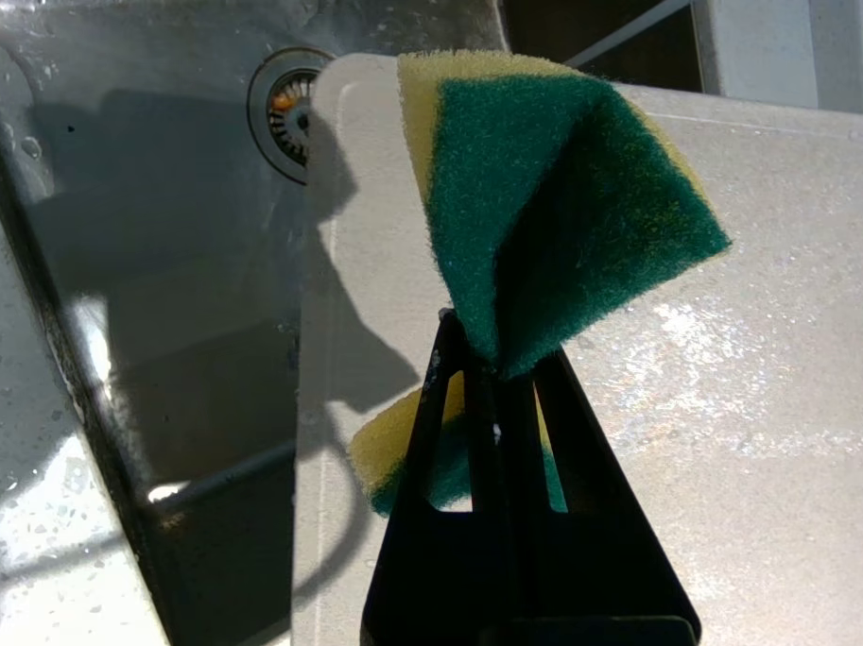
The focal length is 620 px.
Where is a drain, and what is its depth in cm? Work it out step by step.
Pixel: (284, 78)
Edge pixels: (271, 164), (295, 47)
Size in pixels = sqrt((295 - 271)^2 + (164 - 47)^2) = 119 px
Real size ≈ 10.4 cm
Distance = focal length * real size / size in pixels = 620 * 10.4 / 119 = 54.2 cm
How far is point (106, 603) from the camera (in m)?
0.26
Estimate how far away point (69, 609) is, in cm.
25.6
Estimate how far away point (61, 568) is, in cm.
25.3
